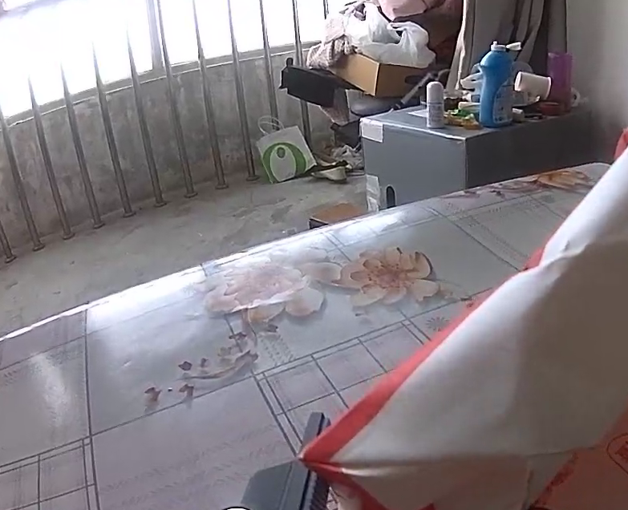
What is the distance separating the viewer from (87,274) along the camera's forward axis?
1627 mm

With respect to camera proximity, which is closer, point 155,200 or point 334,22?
point 334,22

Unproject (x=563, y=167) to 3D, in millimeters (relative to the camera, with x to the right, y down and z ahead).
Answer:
(662, -253, 1199)

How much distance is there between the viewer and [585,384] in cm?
6.5

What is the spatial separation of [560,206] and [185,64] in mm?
1950

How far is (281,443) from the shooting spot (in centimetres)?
21.9

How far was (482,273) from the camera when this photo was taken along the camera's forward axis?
329mm

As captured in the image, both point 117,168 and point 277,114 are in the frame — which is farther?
point 277,114

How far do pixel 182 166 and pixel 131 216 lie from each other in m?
0.317

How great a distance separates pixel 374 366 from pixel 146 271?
4.738 feet

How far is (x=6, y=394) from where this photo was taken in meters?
0.275

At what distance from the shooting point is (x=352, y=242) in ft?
1.271

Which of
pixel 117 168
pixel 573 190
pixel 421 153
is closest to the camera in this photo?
pixel 573 190

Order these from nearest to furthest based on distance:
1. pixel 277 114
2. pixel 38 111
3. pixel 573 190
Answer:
pixel 573 190
pixel 38 111
pixel 277 114

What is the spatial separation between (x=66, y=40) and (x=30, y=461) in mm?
2028

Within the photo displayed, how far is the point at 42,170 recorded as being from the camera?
1.879 m

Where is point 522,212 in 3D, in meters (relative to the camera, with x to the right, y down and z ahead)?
(0.181, -0.040, 0.405)

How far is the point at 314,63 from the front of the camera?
1768 millimetres

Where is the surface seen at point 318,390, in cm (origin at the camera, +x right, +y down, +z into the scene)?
(0.1, 6.9, 24.8)

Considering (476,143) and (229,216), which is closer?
(476,143)

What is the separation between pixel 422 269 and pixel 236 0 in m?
2.044

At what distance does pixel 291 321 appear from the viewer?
12.08 inches

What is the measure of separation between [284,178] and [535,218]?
1865mm
